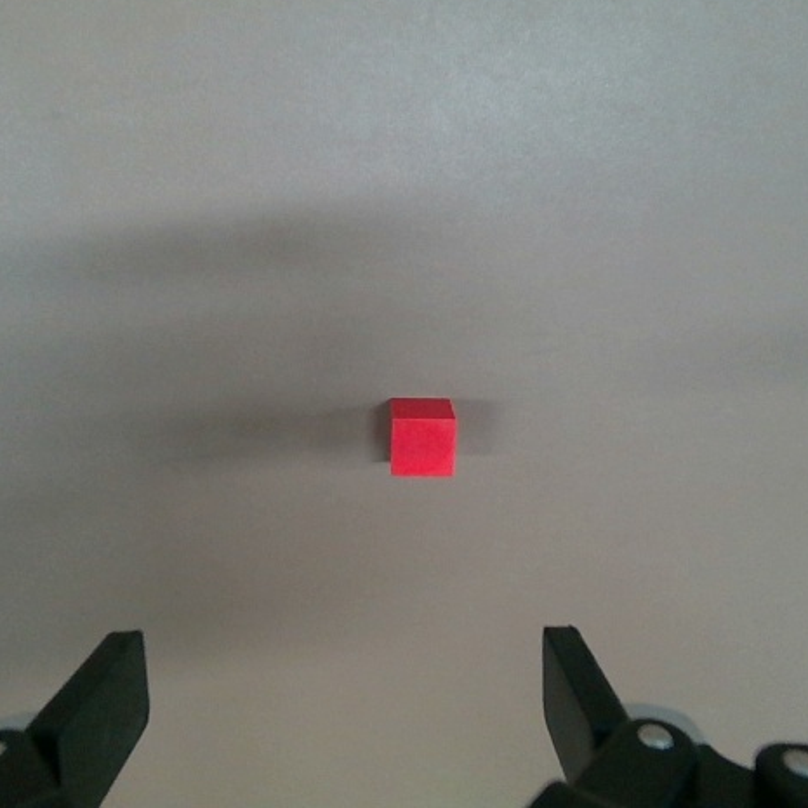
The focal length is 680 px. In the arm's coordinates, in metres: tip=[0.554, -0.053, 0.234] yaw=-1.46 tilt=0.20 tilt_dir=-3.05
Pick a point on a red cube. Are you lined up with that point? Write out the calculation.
Red cube: at (423, 424)
Spot straight below the gripper: (367, 368)
Offset right in the picture: about 0.031 m
Offset up in the picture: about -0.024 m
Picture right, in the arm's axes = (cos(yaw), sin(yaw)) = (cos(-1.46), sin(-1.46)) = (0.111, -0.994)
Picture up, in the arm's axes = (-sin(yaw), cos(yaw)) = (0.994, 0.111)
Move = offset right * picture right + offset up * picture up = 0.031 * (0.111, -0.994) + (-0.024) * (0.994, 0.111) = (-0.020, -0.033) m
Goal = tip + move = (0.554, -0.053) + (-0.020, -0.033) = (0.534, -0.086) m
Length of the move = sqrt((-0.020)^2 + (-0.033)^2) = 0.039 m
Lined up (within 0.02 m)? 0.039 >= 0.02, so no
